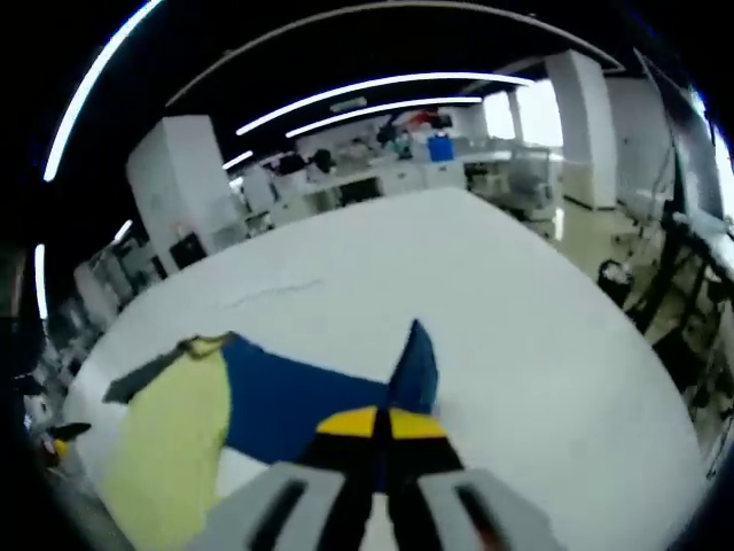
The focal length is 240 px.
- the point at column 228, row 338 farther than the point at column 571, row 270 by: 6.3 cm
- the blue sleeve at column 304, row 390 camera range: 25.1 cm
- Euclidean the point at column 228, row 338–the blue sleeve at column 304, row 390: 21.5 cm
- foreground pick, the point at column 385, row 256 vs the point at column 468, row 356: the point at column 468, row 356
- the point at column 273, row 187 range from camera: 220.5 cm
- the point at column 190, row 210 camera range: 203.7 cm
